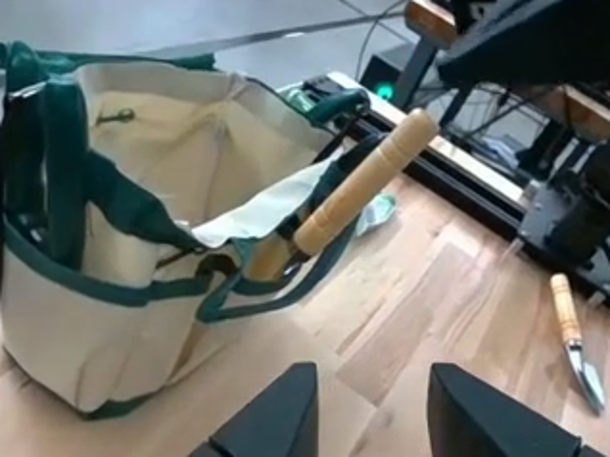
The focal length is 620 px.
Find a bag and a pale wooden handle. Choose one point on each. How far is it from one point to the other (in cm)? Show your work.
Bag: pixel (162, 164), depth ≈ 41.7 cm
Pale wooden handle: pixel (563, 290), depth ≈ 66.9 cm
Offset across the image ≈ 37.9 cm
Depth offset = 66.9 − 41.7 = 25.2 cm
Distance = √(offset across the image² + depth offset²) = √(37.9² + 25.2²) = 45.5 cm
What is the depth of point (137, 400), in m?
0.357
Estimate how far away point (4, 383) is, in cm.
34.1
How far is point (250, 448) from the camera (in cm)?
7.2
